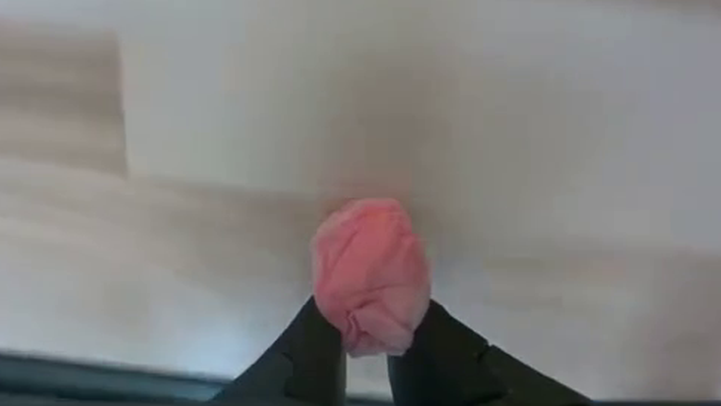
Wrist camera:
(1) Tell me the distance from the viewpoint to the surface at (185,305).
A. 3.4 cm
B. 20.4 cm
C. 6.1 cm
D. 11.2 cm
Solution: D.
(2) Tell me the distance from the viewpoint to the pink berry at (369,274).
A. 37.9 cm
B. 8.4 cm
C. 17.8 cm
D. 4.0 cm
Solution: B.
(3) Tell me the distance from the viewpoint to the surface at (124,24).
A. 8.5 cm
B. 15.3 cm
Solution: A.
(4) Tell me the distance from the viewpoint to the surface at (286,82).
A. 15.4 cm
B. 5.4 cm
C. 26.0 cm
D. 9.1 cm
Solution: D.
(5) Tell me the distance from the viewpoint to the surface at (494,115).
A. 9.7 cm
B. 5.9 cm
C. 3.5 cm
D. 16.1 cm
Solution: A.
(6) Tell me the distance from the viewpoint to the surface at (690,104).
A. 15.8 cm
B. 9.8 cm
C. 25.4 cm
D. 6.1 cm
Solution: B.
